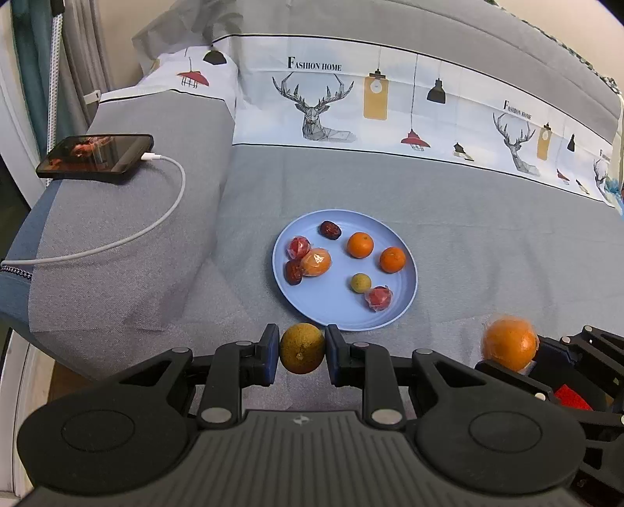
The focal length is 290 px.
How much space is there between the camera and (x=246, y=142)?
0.56 m

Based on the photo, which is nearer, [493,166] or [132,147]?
[132,147]

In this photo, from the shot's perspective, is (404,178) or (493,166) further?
(493,166)

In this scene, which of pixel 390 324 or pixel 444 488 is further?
pixel 390 324

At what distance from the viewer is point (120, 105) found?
33.9cm

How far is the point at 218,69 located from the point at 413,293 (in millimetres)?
561

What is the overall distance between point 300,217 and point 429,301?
0.22m

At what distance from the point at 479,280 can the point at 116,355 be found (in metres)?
0.49

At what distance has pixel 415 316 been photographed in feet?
1.20

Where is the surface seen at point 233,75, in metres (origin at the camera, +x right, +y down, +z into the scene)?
(-0.156, -0.411, 0.535)

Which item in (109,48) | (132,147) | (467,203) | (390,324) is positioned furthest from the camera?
(109,48)

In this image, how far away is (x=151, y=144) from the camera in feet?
0.92

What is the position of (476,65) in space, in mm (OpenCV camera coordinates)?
(455, -518, 534)

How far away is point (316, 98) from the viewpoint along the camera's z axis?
609 mm

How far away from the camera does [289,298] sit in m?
0.34

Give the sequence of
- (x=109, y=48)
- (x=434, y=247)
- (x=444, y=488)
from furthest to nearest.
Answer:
(x=109, y=48) → (x=434, y=247) → (x=444, y=488)

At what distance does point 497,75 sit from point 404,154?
410mm

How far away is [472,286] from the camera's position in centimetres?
39.9

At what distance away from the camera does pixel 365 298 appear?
364mm

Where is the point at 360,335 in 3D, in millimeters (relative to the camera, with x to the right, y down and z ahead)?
(69, 91, 346)

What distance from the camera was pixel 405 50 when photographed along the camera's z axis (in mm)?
534

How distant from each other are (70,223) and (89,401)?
0.24 meters

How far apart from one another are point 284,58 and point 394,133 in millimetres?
316
